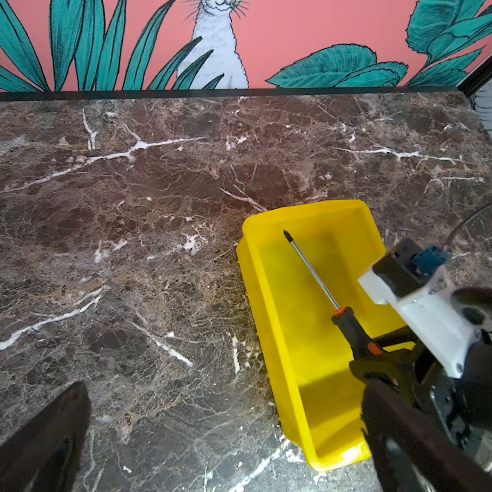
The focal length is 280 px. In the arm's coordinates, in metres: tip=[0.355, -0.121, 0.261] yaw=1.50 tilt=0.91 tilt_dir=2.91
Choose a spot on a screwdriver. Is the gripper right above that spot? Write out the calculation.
Screwdriver: pixel (365, 347)
Spot straight below the gripper: (178, 383)
Gap right in the picture ≈ 0.174 m
Gap up in the picture ≈ 0.028 m
Picture right, in the arm's axes = (cos(yaw), sin(yaw)) = (cos(1.50), sin(1.50)) = (0.071, 0.997)
Picture up, in the arm's axes = (-sin(yaw), cos(yaw)) = (-0.997, 0.071)
Move = gap right × picture right + gap up × picture up = 0.174 × (0.071, 0.997) + 0.028 × (-0.997, 0.071) = (-0.016, 0.175) m
New position = tip + move = (0.355, -0.121) + (-0.016, 0.175) = (0.339, 0.054) m
Distance to move = √((-0.016)² + 0.175²) = 0.176 m
Lined up (within 0.02 m)? 0.176 ≥ 0.02, so no
